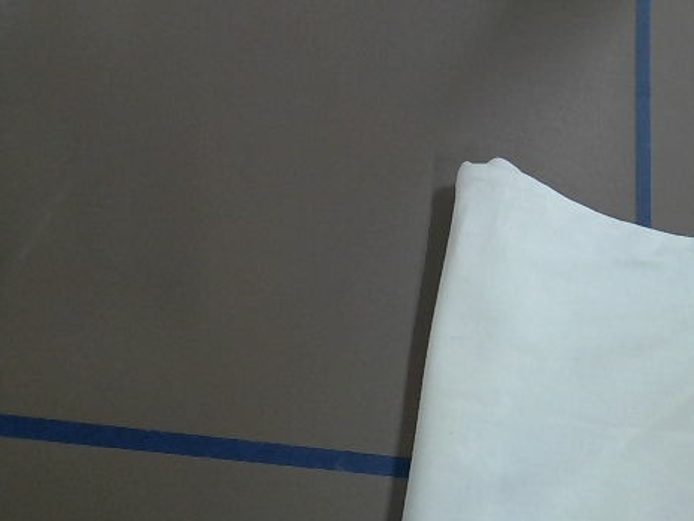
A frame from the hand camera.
Distance of the surface at 638,17 from the lens?
[A] 3 in
[B] 9 in
[C] 18 in
[D] 5 in
[C]
Estimate the distance that separates the surface at 539,482 and the surface at 342,424.
[A] 7 in
[B] 10 in
[C] 4 in
[D] 3 in
[C]
Determine the distance from the surface at 523,496 to the surface at 623,350.
[A] 2 in
[B] 4 in
[B]
The surface at 623,350 is how far from the camera?
[A] 27 in
[B] 47 in
[C] 8 in
[D] 15 in
[D]
How distant is the surface at 0,281 from the surface at 444,511?
[A] 17 in
[B] 5 in
[C] 10 in
[C]
How far away from the viewer does the surface at 0,281 sit?
[A] 13 in
[B] 28 in
[A]
